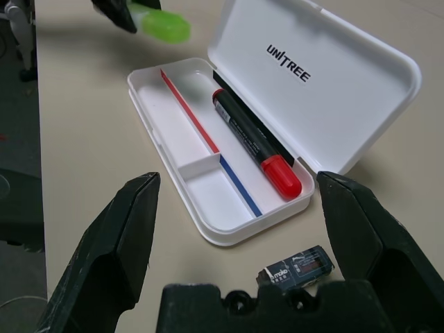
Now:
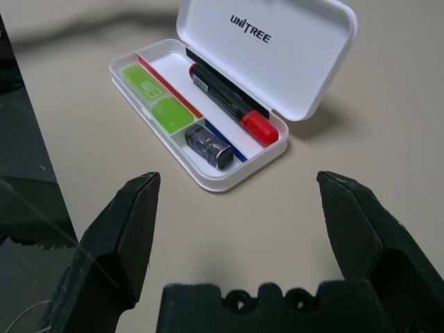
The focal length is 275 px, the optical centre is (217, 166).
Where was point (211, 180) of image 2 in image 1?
[215, 233]
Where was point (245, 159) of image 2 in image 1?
[258, 213]
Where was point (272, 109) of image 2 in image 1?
[298, 157]
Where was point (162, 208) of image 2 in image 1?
[152, 255]
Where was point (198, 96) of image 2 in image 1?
[218, 126]
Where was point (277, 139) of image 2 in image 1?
[299, 194]
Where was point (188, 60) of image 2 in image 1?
[213, 84]
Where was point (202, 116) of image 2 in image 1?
[217, 151]
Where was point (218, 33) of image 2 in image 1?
[251, 61]
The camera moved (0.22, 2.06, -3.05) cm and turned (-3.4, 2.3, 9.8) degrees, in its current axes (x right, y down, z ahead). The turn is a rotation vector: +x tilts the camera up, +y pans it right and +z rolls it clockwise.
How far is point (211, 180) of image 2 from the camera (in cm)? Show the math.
In image 1: (215, 233)
Lens distortion: small
Corrected for the turn = (215, 233) rotated by (3.4, -2.3, -9.8) degrees = (214, 216)
Shift in y = 216 - 180 = 36 px
Pixels from centre = 216 - 166 = 50 px
Depth = (focal length · move down - pixels from centre · move ahead) / shift = (275 · 2.06 - 50 · (-3.05)) / 36 = (566.5 - (-152.5)) / 36 = 719 / 36 = 20.0 cm
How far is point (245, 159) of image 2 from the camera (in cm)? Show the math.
In image 1: (258, 213)
Lens distortion: small
Corrected for the turn = (258, 213) rotated by (3.4, -2.3, -9.8) degrees = (252, 190)
Shift in y = 190 - 159 = 31 px
Pixels from centre = 190 - 166 = 24 px
Depth = (focal length · move down - pixels from centre · move ahead) / shift = (275 · 2.06 - 24 · (-3.05)) / 31 = (566.5 - (-73.2)) / 31 = 639.7 / 31 = 20.6 cm
